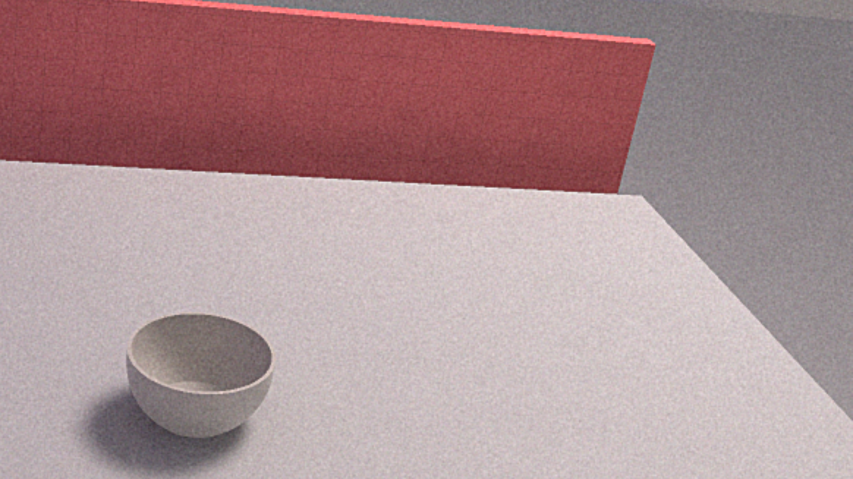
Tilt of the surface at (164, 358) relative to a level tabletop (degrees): 63
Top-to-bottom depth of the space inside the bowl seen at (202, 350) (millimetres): 49
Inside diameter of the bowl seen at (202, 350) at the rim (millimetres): 102
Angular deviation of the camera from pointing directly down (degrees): 64
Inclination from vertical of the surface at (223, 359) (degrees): 26
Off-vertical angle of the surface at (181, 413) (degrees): 12
